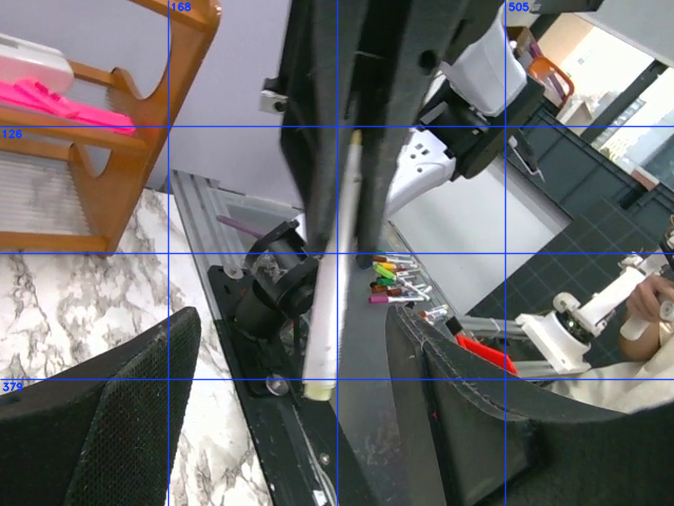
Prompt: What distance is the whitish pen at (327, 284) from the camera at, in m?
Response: Looks like 0.182 m.

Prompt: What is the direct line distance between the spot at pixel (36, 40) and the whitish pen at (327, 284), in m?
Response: 0.553 m or so.

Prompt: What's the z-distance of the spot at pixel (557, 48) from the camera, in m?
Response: Depth: 2.725 m.

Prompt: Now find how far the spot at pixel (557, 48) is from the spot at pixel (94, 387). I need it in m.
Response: Just about 3.200 m.

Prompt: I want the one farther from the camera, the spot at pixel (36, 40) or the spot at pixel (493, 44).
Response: The spot at pixel (36, 40), it's more distant.

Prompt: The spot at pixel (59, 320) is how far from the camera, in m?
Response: The spot at pixel (59, 320) sits about 0.429 m away.

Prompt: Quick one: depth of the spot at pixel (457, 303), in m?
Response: The camera is 2.606 m from the spot at pixel (457, 303).

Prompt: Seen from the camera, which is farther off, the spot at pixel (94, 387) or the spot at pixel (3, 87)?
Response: The spot at pixel (3, 87).

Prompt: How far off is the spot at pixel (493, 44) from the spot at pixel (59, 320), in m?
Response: My estimate is 0.472 m.

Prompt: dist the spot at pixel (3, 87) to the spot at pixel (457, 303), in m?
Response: Around 2.465 m.

